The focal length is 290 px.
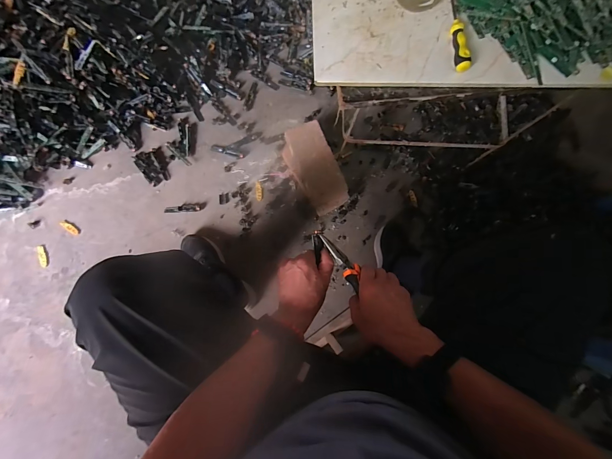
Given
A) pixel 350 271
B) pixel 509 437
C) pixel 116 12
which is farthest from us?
pixel 116 12

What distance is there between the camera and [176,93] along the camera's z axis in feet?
2.783

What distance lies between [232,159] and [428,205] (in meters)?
0.590

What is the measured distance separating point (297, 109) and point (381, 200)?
0.376 metres

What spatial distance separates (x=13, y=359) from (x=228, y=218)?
64.1 cm

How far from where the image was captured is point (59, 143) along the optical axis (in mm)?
773

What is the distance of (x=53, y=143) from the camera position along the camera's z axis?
2.510ft

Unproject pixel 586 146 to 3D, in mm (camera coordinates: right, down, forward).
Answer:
(843, -249, 870)

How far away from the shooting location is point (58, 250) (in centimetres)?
78.4

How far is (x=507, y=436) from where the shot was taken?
294mm

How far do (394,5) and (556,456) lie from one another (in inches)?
23.53

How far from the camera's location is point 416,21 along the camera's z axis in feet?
1.489

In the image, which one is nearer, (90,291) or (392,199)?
(90,291)

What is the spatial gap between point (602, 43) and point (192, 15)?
3.096 feet

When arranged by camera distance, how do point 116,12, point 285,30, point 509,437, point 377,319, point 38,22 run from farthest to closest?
point 285,30 → point 116,12 → point 38,22 → point 377,319 → point 509,437

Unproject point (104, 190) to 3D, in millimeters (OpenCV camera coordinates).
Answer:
(-568, -110, 815)

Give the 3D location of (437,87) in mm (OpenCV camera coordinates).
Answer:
(202, -218, 445)

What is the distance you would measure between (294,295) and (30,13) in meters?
0.920

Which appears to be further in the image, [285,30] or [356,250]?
[285,30]

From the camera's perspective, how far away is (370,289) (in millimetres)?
406

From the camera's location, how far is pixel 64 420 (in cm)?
71.7

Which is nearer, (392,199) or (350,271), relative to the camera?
(350,271)

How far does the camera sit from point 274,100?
0.893m
